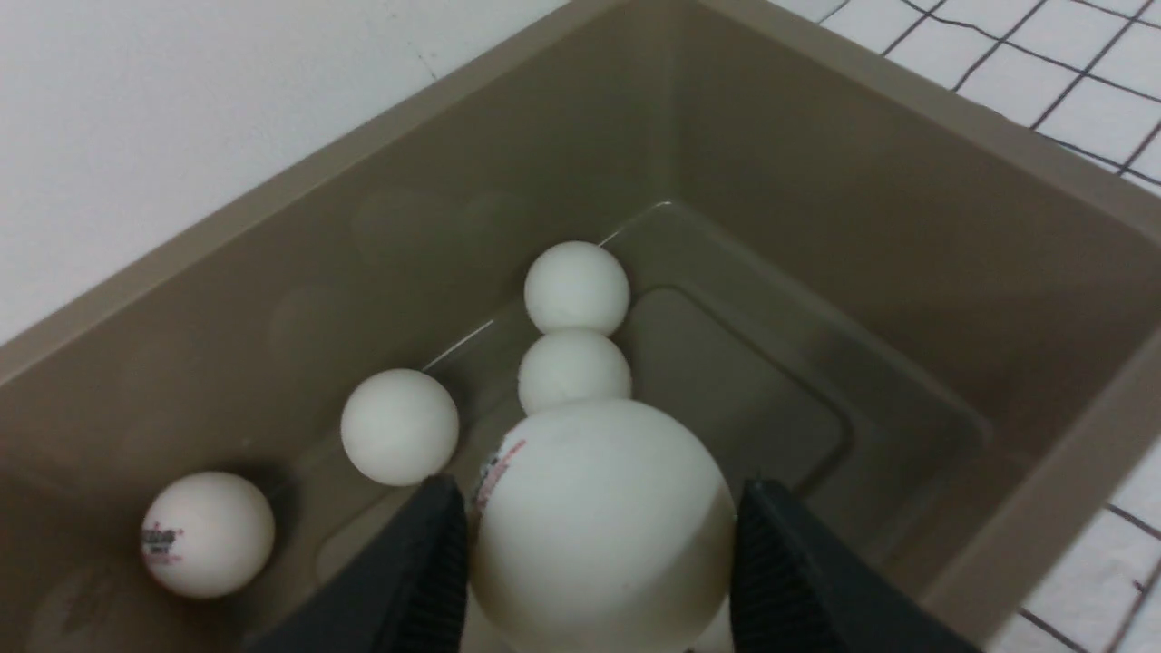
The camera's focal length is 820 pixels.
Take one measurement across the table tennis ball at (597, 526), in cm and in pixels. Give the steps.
Actual span ≈ 3.6 cm
Opposite edges: (478, 526), (733, 526)
Span in pixels = 733 - 478 = 255 px
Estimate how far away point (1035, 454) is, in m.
0.194
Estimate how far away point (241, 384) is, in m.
0.270
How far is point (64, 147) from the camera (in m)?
0.223
